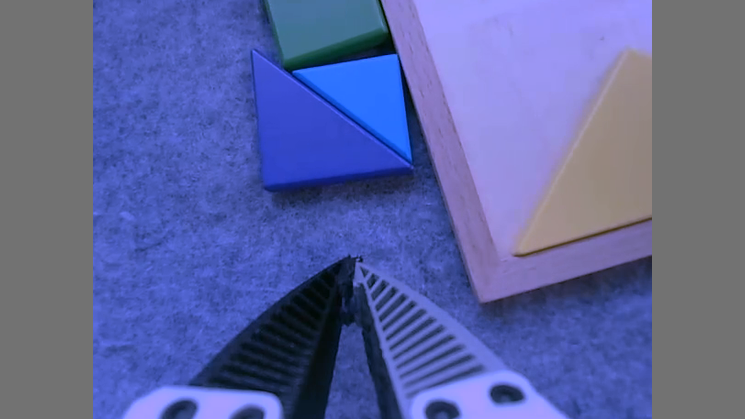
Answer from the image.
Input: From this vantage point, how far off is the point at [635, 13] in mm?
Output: The point at [635, 13] sits about 125 mm away.
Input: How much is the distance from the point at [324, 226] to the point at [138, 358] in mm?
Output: The distance is about 78 mm.
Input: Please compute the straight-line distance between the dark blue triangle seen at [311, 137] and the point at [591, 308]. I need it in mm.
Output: Best guess: 98 mm.
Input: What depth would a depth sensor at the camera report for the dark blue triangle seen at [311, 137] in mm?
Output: Looks like 127 mm.
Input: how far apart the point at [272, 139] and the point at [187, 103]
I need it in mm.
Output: Close to 39 mm.
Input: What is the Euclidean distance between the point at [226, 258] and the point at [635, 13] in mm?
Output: The distance is about 150 mm.
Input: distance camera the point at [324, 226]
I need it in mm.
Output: Roughly 135 mm.
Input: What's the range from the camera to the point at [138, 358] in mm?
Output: That's 141 mm.
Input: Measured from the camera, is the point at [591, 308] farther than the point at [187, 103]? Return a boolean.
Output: False
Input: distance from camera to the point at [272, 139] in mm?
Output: 129 mm.
